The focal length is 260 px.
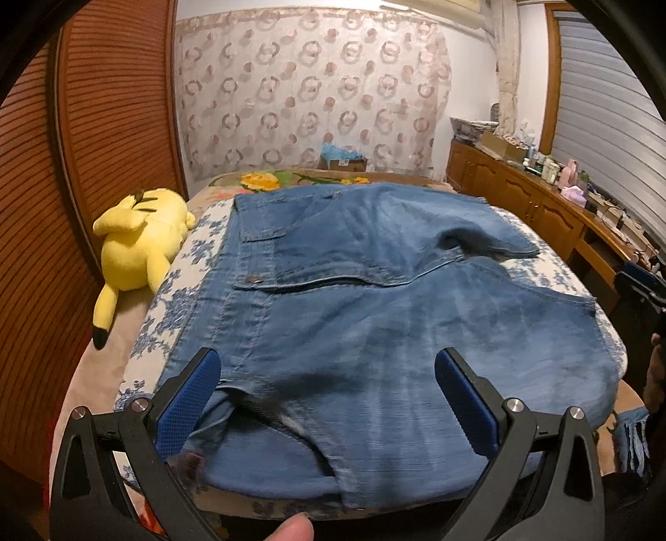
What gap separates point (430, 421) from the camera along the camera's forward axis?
0.144m

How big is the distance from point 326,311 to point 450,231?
19.6 centimetres

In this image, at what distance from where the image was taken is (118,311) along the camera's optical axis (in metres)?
0.462

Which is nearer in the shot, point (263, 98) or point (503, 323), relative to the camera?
point (503, 323)

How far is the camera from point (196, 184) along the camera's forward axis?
6.167 feet

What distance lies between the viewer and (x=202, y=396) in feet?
0.293

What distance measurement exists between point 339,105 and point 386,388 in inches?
78.32

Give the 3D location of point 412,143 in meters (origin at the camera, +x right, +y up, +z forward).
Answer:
(0.712, 1.115, 1.810)

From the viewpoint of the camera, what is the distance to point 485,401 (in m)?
0.066

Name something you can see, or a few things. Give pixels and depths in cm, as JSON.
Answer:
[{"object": "bed", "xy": [167, 291], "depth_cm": 24.4}, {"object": "jeans", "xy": [375, 316], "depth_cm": 19.8}, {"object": "yellow plush toy", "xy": [137, 246], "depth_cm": 43.8}]

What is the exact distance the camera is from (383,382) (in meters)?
0.166

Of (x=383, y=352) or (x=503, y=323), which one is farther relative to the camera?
(x=503, y=323)

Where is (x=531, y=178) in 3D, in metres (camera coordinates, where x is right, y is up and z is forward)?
(1.250, 0.613, 1.092)

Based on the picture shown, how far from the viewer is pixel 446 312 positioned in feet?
0.688

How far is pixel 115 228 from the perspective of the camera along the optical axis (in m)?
0.410

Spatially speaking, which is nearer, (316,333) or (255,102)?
(316,333)

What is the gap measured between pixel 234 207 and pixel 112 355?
40.7 centimetres

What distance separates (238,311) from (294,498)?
6.45 inches
